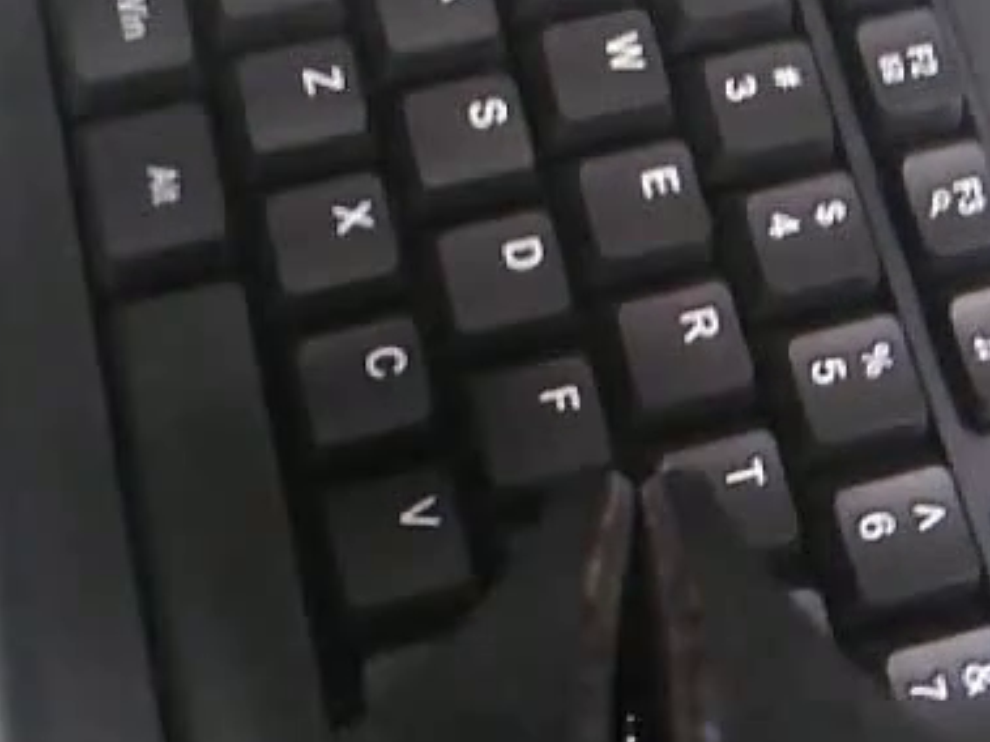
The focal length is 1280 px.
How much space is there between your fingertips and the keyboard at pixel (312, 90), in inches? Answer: Roughly 3.2 in.
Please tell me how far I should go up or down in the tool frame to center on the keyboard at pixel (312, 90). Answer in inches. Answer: Up: 1.5 in.
